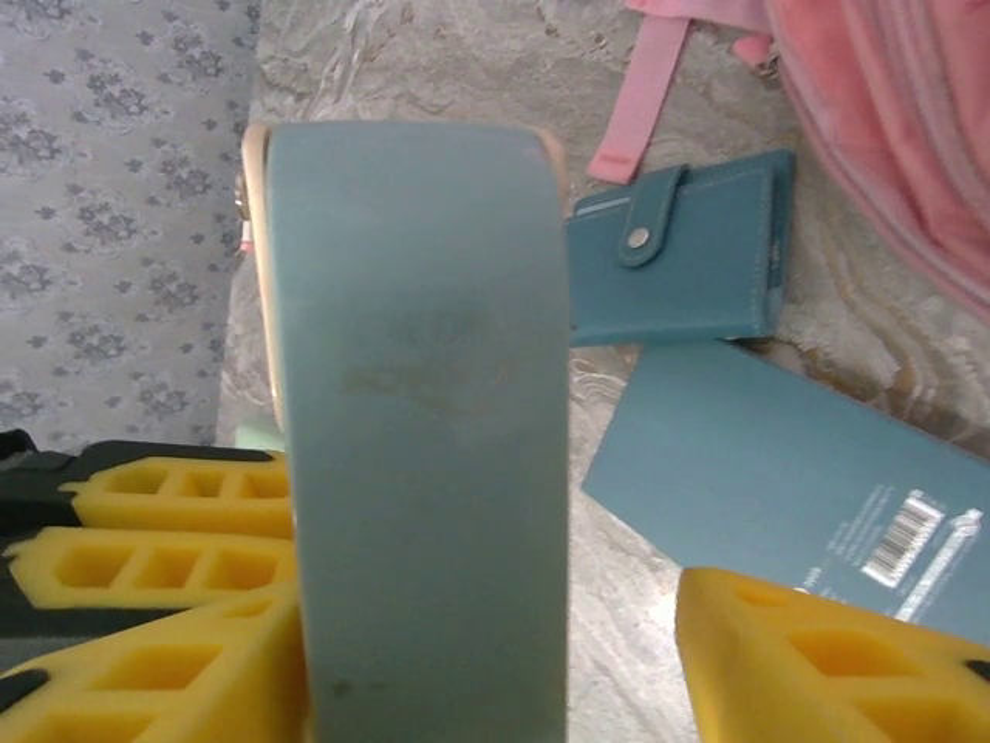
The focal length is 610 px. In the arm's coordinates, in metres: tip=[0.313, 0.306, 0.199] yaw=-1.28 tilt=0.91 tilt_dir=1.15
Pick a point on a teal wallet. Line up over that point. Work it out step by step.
Teal wallet: at (696, 263)
Spot straight below the gripper: (830, 501)
Offset right in the image ≈ -0.038 m
Offset up in the image ≈ 0.090 m
Image right, in the arm's axes = (cos(yaw), sin(yaw)) = (cos(-1.28), sin(-1.28)) = (0.287, -0.958)
Image up, in the arm's axes = (-sin(yaw), cos(yaw)) = (0.958, 0.287)
Move = offset right * image right + offset up * image up = -0.038 * (0.287, -0.958) + 0.090 * (0.958, 0.287) = (0.075, 0.062) m
Target = tip + move = (0.313, 0.306) + (0.075, 0.062) = (0.388, 0.368) m
Distance to move = sqrt(0.075^2 + 0.062^2) = 0.097 m
Already lined up (within 0.02 m)? 0.097 >= 0.02, so no
